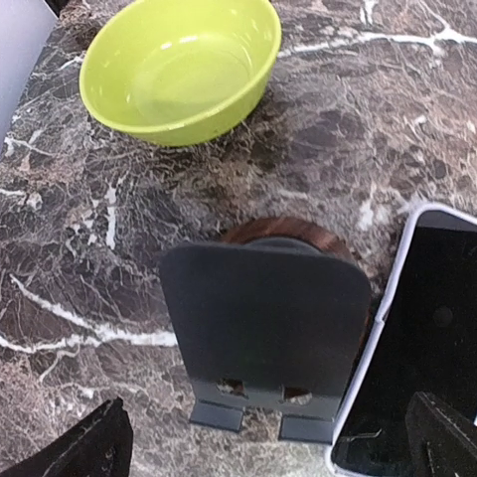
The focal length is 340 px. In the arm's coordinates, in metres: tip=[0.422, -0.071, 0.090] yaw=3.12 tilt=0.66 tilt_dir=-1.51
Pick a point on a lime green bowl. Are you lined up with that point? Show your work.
Lime green bowl: pixel (175, 70)
Where the gripper would land if lowered straight down: (276, 392)
Error right in the image ≈ -0.060 m
Error up in the image ≈ 0.185 m
Image right, in the arm's axes = (cos(yaw), sin(yaw)) = (cos(3.12), sin(3.12)) = (-1.000, 0.022)
Image up, in the arm's axes = (-sin(yaw), cos(yaw)) = (-0.022, -1.000)
Move = error right · image right + error up · image up = -0.060 · (-1.000, 0.022) + 0.185 · (-0.022, -1.000) = (0.056, -0.186) m
Goal = tip + move = (0.422, -0.071) + (0.056, -0.186) = (0.478, -0.257) m
Distance to move = √(0.056² + (-0.186)²) = 0.194 m
Lined up (within 0.02 m)? 0.194 ≥ 0.02, so no
